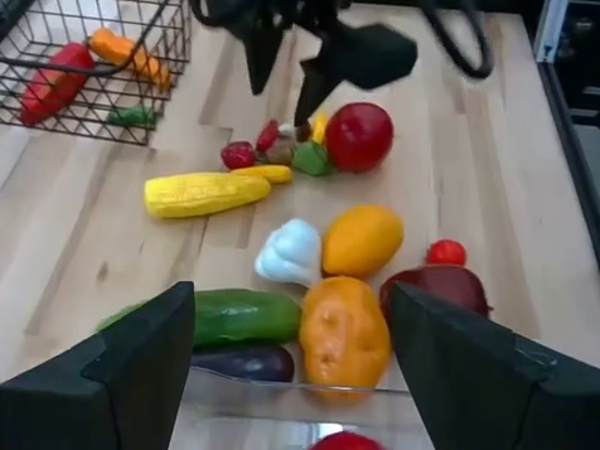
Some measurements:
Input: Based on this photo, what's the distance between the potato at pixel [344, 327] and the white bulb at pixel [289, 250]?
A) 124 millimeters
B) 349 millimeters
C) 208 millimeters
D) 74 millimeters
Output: D
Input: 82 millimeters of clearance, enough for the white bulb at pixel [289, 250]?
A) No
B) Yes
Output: B
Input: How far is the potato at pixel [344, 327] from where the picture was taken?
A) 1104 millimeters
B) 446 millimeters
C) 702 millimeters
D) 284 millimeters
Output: D
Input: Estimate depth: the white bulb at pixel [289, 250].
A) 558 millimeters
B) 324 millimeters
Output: B
